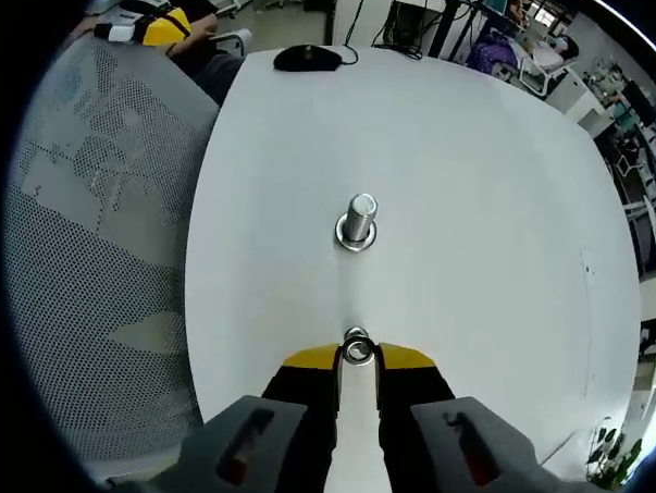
does point (471,197) sit further than 40 cm away from the lens
Answer:
No
does point (511,398) sit further than 9 cm away from the lens
Answer:
Yes
does point (185,379) sit further than 8 cm away from the lens
Answer:
Yes
